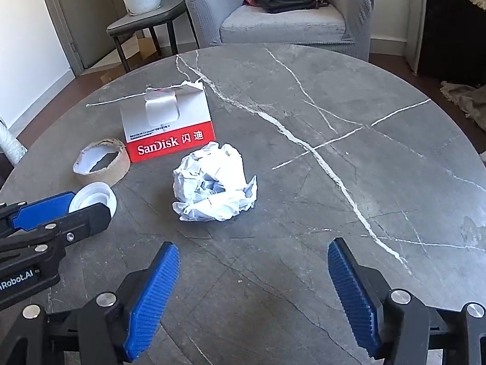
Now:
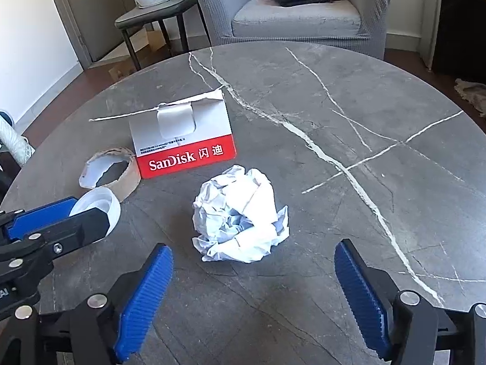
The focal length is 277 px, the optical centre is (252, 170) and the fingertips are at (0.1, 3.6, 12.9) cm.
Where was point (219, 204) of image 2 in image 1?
[195, 169]
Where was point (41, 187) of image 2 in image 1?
[38, 176]
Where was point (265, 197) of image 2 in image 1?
[235, 166]
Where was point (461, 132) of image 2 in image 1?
[427, 117]
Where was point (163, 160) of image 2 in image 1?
[150, 145]
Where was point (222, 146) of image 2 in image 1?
[202, 131]
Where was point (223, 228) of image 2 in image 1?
[198, 190]
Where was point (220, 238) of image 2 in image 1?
[195, 199]
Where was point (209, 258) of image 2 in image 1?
[186, 217]
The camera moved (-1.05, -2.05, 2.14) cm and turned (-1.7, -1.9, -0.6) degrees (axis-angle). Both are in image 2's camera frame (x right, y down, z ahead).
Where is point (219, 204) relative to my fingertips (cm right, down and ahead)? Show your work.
Match in image 1: (195, 169)
Lens distortion: small
Corrected for the turn = (195, 169) rotated by (1.7, 1.9, 0.6) degrees = (205, 160)
Shift in y = 160 - 204 = -44 px
Pixels from centre = 160 - 170 = -10 px
Depth = (focal length × move down - pixels from centre × move ahead) / shift = (277 × (-2.05) - (-10) × 2.14) / (-44) = (-567.85 - (-21.4)) / (-44) = -546.45 / (-44) = 12.4 cm
Right of the camera = (x - centre x) × depth / focal length = (219 - 252) × 12.4 / 277 = -1.5 cm
Down from the camera = (y - centre y) × depth / focal length = (204 - 170) × 12.4 / 277 = 1.5 cm
Offset = (right, down, depth) - fingertips = (-1.5, 1.5, 12.4) - (0.1, 3.6, 12.9) = (-1.6, -2.1, -0.5) cm
Is that point where the fingertips would close? no
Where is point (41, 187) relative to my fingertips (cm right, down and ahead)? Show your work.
Match in image 1: (38, 176)
Lens distortion: too large to triangulate
Depth ≈ 21.5 cm
Right of the camera ≈ -20.9 cm
Down from the camera ≈ 1.7 cm
Offset = (right, down, depth) - fingertips = (-20.9, 1.7, 21.5) - (0.1, 3.6, 12.9) = (-21.0, -1.9, 8.6) cm
Is that point where the fingertips would close? no
